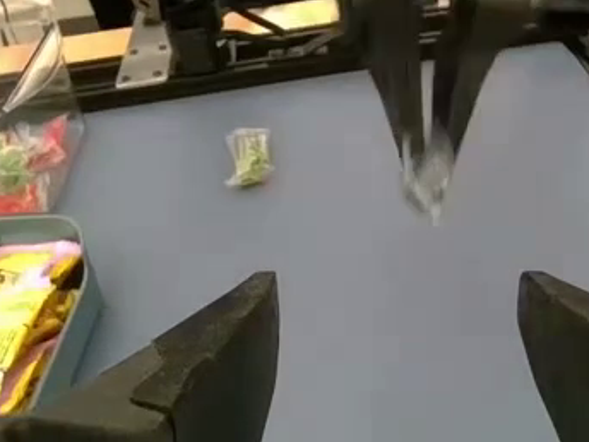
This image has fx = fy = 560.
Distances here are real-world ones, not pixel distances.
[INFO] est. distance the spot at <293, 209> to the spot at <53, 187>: 20.0 centimeters
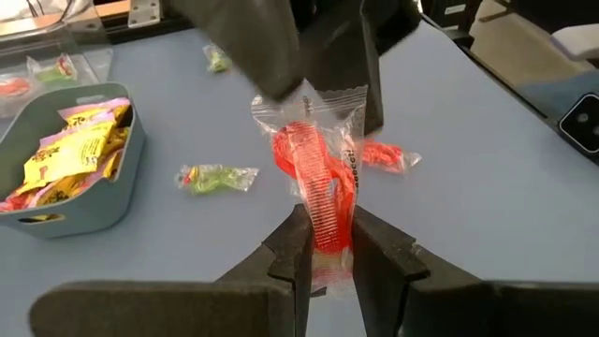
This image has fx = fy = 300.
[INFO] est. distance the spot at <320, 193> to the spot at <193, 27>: 51.5 centimeters
